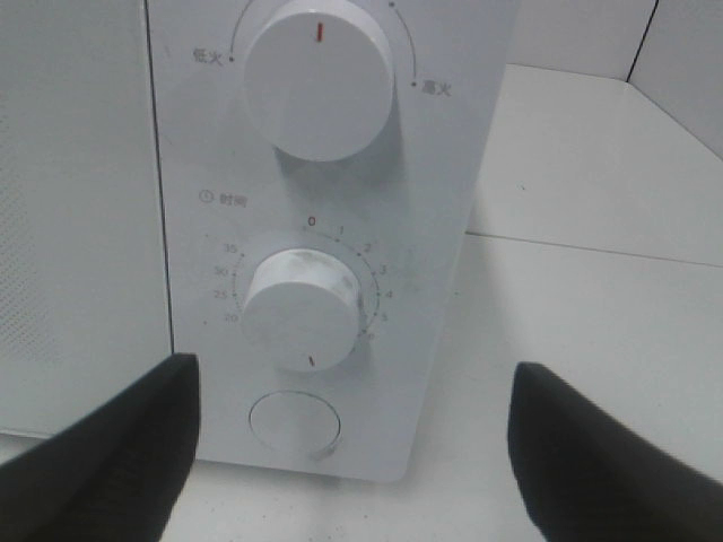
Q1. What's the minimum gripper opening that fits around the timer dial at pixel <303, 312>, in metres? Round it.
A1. 0.04 metres

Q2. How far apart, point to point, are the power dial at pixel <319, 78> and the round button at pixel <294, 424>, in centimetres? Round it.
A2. 14 centimetres

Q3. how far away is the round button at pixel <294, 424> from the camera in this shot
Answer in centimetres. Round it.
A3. 22 centimetres

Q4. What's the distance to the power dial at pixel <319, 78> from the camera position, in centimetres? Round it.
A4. 14 centimetres

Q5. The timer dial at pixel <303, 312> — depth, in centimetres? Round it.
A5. 17 centimetres

